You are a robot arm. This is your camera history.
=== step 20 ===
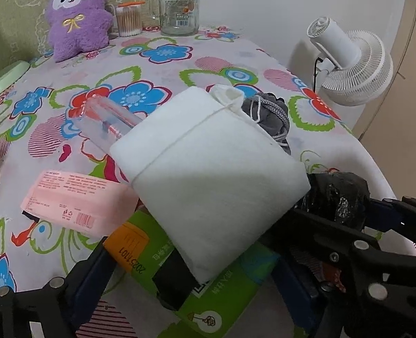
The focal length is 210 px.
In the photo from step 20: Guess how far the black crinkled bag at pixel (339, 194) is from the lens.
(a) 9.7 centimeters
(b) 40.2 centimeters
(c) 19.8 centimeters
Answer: a
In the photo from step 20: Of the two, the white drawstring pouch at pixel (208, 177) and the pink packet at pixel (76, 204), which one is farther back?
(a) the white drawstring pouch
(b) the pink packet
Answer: b
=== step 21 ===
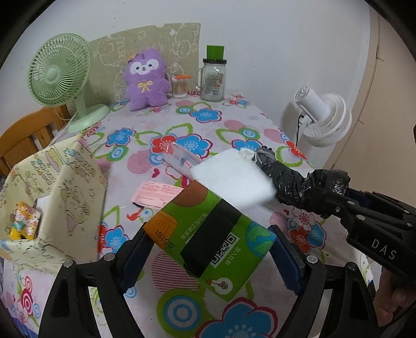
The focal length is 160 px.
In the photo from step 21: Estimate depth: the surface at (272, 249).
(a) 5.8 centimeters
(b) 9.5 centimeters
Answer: b
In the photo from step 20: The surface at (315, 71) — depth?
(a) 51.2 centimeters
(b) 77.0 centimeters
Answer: a
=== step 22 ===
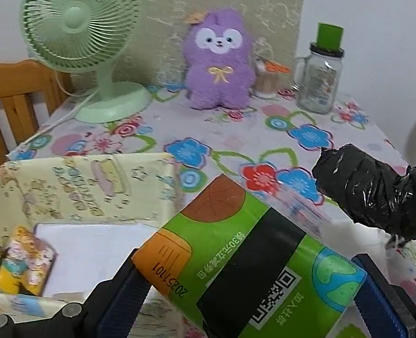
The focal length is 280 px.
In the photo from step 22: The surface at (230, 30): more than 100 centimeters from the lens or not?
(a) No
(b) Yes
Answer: a
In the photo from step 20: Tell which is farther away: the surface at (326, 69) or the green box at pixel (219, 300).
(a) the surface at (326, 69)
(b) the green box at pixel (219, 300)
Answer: a
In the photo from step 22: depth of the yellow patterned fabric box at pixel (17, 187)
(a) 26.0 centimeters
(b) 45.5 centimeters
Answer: a
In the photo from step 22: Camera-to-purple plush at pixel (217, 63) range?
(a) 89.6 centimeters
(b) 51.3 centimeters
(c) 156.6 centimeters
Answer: b
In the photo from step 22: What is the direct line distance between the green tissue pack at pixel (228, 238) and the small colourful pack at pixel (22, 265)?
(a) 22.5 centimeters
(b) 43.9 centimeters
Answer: a
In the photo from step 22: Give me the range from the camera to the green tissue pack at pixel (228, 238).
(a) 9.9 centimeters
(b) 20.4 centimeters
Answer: a
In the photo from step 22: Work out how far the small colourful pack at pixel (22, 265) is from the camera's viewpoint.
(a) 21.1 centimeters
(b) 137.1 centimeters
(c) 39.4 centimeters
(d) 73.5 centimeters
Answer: a
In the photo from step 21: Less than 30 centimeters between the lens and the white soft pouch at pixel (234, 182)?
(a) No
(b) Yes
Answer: b
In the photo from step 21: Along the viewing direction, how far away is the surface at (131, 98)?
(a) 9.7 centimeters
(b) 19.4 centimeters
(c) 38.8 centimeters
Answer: c
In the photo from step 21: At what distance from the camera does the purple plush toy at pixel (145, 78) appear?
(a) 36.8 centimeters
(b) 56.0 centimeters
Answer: a
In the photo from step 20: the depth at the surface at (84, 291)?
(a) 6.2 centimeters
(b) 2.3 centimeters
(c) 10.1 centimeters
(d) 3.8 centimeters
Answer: a
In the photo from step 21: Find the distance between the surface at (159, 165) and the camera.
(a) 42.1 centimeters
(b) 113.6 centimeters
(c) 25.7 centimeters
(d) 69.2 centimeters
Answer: c
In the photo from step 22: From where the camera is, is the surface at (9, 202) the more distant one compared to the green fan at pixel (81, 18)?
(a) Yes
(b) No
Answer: b
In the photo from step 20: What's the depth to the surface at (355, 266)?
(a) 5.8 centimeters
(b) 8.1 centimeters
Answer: a
